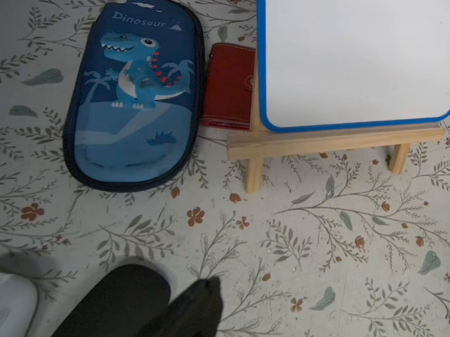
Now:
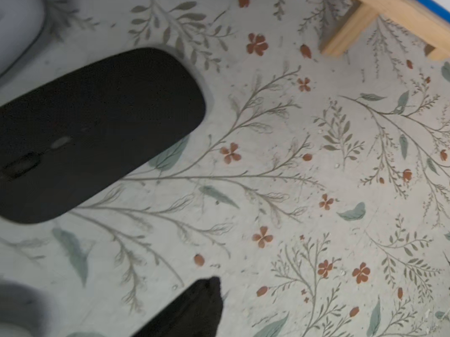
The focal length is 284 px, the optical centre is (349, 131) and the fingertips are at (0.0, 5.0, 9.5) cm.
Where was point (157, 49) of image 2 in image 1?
[122, 265]
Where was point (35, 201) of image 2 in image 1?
out of view
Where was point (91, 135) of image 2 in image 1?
out of view
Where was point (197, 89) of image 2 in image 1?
[159, 277]
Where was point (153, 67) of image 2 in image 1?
[121, 281]
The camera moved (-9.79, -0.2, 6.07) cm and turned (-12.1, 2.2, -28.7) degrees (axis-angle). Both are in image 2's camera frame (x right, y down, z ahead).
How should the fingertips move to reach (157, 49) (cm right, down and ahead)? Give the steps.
Same point in image 1: (122, 265)
Lens distortion: small
Corrected for the turn = (122, 265) rotated by (12.1, -2.2, 28.7) degrees = (89, 79)
Disparity in x = 89 - 157 = -68 px
Pixels from centre = 89 - 349 = -260 px
Depth = (focal length · move right - pixels from centre · move ahead) / disparity = (284 · (-9.79) - (-260) · 6.07) / (-68) = (-2780.36 - (-1578.2)) / (-68) = -1202.16 / (-68) = 17.7 cm
Right of the camera ≈ -12.0 cm
Down from the camera ≈ -4.8 cm
Offset = (right, down, depth) - fingertips = (-12.0, -4.8, 17.7) - (0.0, 5.0, 9.5) = (-12.0, -9.8, 8.2) cm
Is that point where the fingertips would close? no
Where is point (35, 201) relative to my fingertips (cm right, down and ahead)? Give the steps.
Same point in image 1: out of view, so can't triangulate
Estimated depth ≈ 14.5 cm
Right of the camera ≈ -16.1 cm
Down from the camera ≈ 3.4 cm
Offset = (right, down, depth) - fingertips = (-16.1, 3.4, 14.5) - (0.0, 5.0, 9.5) = (-16.1, -1.6, 5.0) cm
Is that point where the fingertips would close? no
